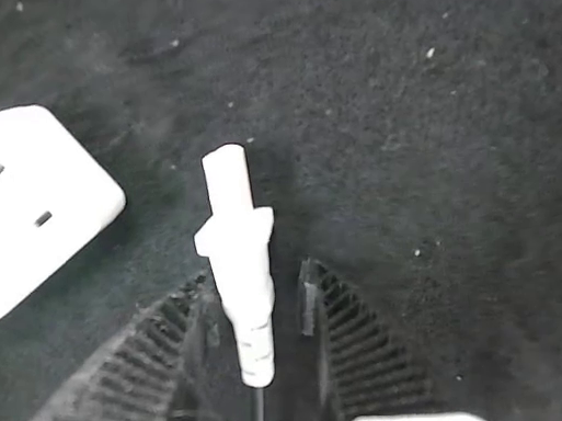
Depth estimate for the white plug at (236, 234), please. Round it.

Approximately 11 cm.

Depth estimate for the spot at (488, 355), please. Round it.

Approximately 13 cm.

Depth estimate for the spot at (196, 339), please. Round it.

Approximately 10 cm.

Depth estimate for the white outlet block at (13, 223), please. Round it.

Approximately 10 cm.

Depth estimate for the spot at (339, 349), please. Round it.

Approximately 10 cm.

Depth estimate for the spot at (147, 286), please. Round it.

Approximately 12 cm.

